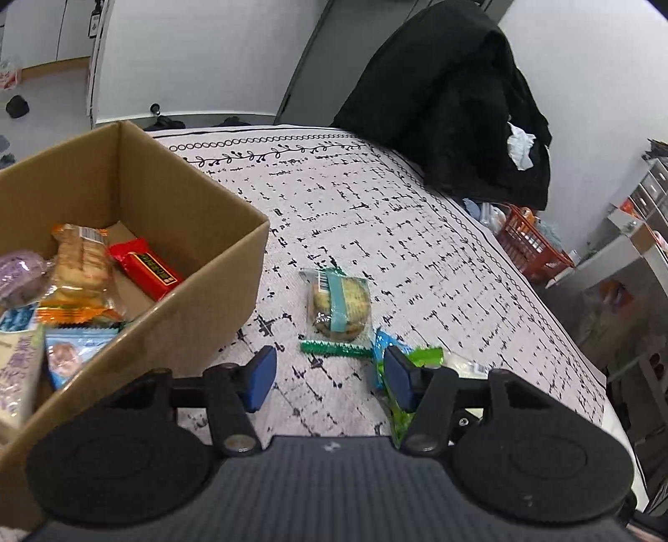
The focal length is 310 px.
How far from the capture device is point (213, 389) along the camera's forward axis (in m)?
0.083

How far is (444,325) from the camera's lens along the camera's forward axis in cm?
28.1

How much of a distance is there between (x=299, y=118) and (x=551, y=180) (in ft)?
3.575

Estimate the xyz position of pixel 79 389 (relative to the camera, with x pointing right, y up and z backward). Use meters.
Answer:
(-0.076, -0.034, -0.067)

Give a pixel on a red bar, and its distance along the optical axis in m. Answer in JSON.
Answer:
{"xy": [144, 268], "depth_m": 0.176}

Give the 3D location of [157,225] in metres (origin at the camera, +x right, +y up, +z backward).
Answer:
(-0.118, 0.036, -0.186)

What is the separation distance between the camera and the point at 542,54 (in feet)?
1.792

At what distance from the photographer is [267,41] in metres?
1.006

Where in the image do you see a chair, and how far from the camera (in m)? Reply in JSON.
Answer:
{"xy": [455, 96], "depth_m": 0.389}

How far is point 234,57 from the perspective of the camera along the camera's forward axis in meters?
0.990

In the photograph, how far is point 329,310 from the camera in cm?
22.1

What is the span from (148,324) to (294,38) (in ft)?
4.758

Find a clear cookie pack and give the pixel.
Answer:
(339, 309)

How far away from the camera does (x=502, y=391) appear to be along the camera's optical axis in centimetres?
7.7

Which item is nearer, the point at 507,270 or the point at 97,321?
the point at 97,321

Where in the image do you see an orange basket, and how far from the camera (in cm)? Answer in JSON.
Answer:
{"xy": [530, 246], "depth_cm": 43.1}

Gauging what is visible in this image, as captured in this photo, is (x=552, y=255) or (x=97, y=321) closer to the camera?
(x=97, y=321)

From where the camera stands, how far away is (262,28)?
3.077ft

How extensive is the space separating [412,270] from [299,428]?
200mm

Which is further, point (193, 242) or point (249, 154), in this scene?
point (249, 154)

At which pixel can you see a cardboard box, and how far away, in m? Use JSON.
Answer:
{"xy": [217, 267], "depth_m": 0.117}

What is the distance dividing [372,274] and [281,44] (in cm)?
129.8

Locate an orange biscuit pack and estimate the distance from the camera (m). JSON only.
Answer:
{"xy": [82, 271], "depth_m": 0.125}
